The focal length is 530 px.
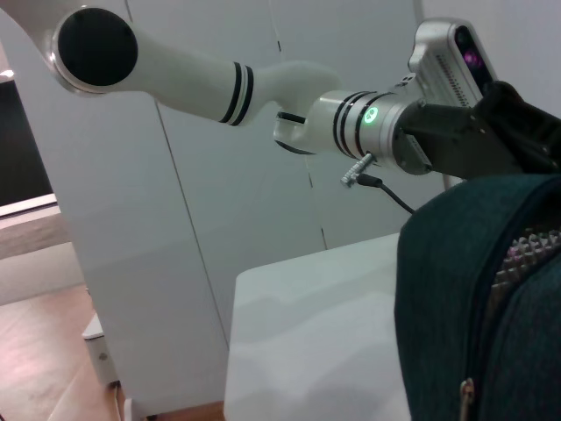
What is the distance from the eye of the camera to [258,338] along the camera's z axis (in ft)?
1.766

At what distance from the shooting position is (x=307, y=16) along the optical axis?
141.5 centimetres

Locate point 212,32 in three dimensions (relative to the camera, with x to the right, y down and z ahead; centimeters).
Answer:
(-19.8, -48.8, 143.8)

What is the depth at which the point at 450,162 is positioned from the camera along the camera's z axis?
0.372 meters

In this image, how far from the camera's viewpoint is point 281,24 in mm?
1424

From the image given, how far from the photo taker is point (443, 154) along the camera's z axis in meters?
0.372

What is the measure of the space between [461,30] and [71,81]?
316 mm

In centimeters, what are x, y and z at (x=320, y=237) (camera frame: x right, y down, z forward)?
(10.2, 7.1, 157.2)

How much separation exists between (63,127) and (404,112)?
4.467 ft

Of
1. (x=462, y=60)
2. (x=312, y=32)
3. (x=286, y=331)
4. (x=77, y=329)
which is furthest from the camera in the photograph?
(x=77, y=329)

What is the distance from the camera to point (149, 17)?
1437 mm

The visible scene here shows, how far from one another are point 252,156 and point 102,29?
1.089 metres

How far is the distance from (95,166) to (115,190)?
0.088 metres

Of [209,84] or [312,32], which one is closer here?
[209,84]

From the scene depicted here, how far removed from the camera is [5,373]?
8.325ft

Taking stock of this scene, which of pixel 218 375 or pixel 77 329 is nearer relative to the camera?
pixel 218 375

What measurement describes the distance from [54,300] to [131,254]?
2122 millimetres

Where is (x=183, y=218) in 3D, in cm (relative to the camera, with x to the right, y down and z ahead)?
(-30.4, 1.7, 157.8)

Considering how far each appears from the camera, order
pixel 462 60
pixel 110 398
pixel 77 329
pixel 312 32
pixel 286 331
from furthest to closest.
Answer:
pixel 77 329
pixel 110 398
pixel 312 32
pixel 286 331
pixel 462 60

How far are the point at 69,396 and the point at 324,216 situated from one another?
1.358m

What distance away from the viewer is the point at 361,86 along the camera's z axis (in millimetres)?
1450

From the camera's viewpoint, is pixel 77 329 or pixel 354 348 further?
pixel 77 329

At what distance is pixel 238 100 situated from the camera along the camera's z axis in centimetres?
49.8
